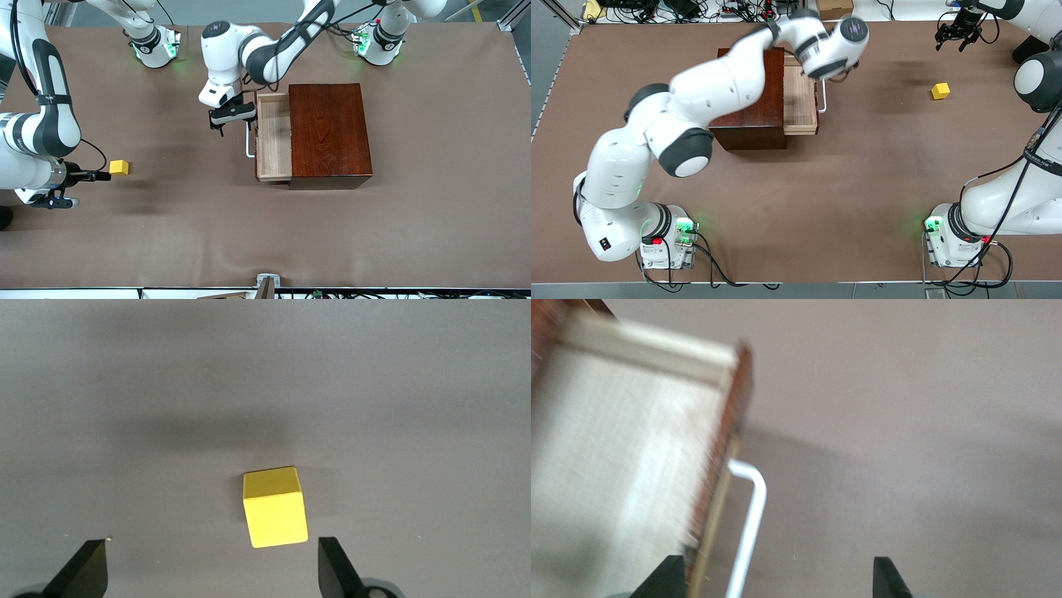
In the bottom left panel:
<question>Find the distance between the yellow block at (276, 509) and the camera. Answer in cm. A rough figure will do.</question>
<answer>Roughly 30 cm from the viewpoint.</answer>
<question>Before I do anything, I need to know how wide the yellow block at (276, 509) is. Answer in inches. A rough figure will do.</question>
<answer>2 in</answer>
